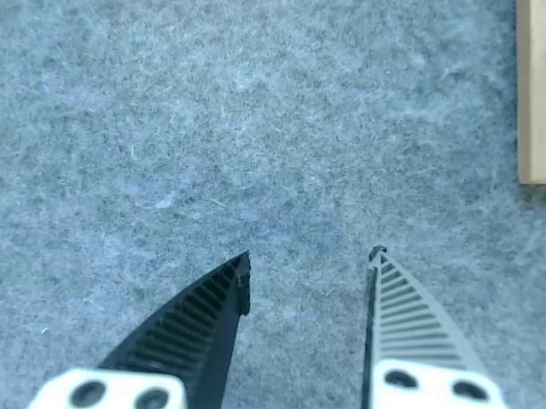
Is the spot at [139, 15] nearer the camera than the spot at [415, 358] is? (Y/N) N.
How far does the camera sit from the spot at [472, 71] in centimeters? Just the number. 13.6
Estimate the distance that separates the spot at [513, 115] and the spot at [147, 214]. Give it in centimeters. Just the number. 13.8
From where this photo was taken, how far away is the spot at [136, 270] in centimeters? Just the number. 15.2
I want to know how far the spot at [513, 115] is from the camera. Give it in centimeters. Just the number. 13.5
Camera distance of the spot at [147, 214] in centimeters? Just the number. 15.0
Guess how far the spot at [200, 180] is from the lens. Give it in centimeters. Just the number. 14.7
